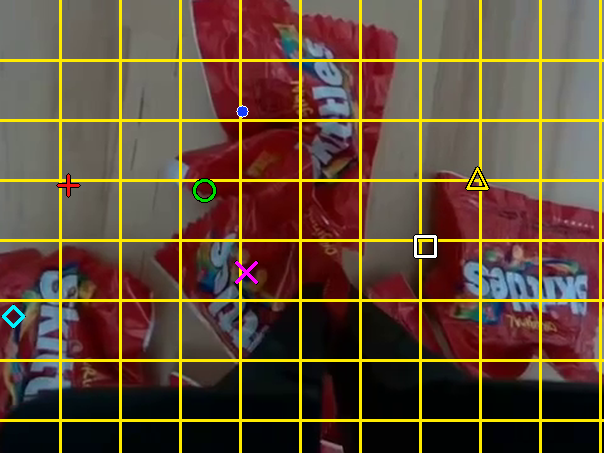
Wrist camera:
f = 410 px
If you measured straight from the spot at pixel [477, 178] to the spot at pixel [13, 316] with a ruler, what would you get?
Around 6.4 inches.

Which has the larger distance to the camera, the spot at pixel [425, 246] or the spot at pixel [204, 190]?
That would be the spot at pixel [425, 246].

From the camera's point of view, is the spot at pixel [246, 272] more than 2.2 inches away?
Yes

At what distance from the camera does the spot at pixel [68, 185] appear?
It's 5.2 inches away.

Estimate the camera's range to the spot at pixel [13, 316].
Approximately 4.5 inches.

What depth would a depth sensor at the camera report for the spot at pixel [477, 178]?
It's roughly 6.1 inches from the lens.

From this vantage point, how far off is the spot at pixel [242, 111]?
4.6 inches from the camera.

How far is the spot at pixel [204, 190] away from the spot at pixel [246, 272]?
Close to 1.1 inches.

